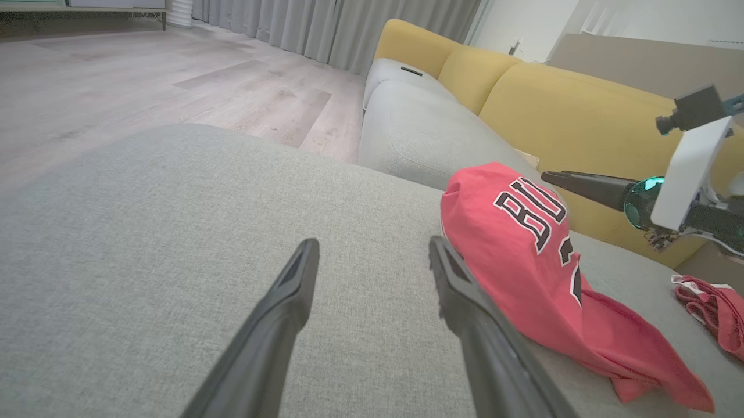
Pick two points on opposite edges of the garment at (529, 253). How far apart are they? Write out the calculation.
True size ≈ 24.9 cm
Endpoints: (463, 169), (640, 395)
Size in pixels = √((640 - 463)² + (395 - 169)²) = 287 px
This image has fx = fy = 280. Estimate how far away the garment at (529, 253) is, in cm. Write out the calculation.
Distance = focal length · true size / size in pixels = 280 · 24.9 / 287 = 24.3 cm
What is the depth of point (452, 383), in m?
0.196
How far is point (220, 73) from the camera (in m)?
1.767
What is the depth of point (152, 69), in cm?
147.6
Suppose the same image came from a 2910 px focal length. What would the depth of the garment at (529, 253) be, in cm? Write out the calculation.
Distance = focal length · true size / size in pixels = 2910 · 24.9 / 287 = 252.5 cm
